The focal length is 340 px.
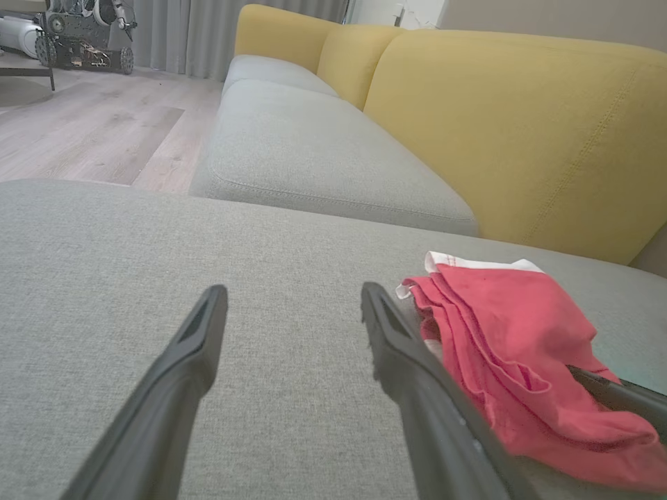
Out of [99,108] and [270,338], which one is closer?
[270,338]

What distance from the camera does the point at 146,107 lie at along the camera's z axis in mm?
1941

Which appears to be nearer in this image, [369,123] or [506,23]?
[369,123]

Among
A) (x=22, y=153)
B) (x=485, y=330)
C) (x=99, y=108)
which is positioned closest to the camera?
(x=485, y=330)

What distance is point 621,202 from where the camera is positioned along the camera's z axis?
64.5 centimetres

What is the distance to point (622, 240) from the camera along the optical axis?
0.701m

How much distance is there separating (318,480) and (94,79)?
3.014 m

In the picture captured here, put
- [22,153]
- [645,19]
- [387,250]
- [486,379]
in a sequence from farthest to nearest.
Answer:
[22,153], [645,19], [387,250], [486,379]

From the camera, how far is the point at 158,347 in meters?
0.195

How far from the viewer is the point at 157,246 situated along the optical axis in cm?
28.0

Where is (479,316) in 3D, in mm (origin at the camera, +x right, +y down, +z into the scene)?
(91, 42, 225)

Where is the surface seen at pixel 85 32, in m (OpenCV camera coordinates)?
(-1.888, -1.679, 2.392)

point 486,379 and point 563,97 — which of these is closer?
point 486,379

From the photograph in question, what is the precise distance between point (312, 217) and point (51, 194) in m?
0.289

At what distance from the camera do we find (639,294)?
0.471 metres

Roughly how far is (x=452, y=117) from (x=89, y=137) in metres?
1.430

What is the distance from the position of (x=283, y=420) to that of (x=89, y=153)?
4.914 feet

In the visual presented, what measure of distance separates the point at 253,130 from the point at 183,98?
205.2 cm

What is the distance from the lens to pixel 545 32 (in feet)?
3.608

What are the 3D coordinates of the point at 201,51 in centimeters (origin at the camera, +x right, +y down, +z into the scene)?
(-123.4, -188.0, 311.5)

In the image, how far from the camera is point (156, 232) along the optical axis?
0.301m

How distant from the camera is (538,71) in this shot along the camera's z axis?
0.700 meters

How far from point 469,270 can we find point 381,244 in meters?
0.135
